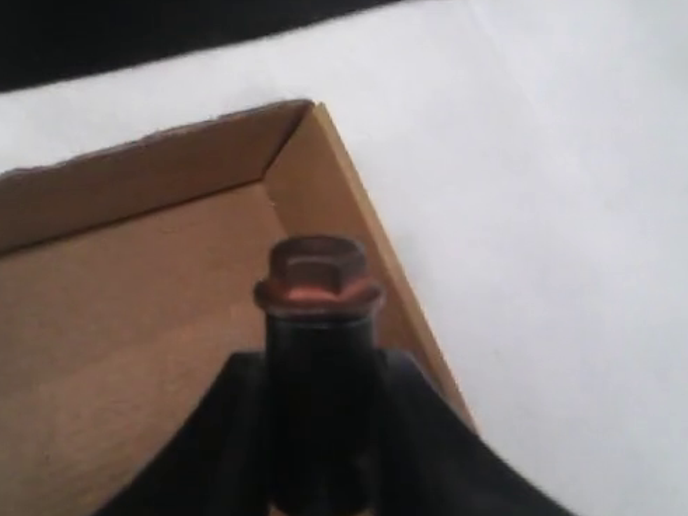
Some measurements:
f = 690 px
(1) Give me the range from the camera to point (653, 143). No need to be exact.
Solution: Close to 27 centimeters.
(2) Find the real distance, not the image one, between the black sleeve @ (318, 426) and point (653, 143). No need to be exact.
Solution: It comes to 22 centimeters.
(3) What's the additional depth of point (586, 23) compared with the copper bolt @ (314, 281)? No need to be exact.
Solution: About 18 centimeters further away.
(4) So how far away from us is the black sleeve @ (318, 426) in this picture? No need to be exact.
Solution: Roughly 10 centimeters.
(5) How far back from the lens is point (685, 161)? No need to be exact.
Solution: Approximately 28 centimeters.
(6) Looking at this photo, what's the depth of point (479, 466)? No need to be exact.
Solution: Approximately 8 centimeters.
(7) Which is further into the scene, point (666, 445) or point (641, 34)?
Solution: Looks like point (641, 34).
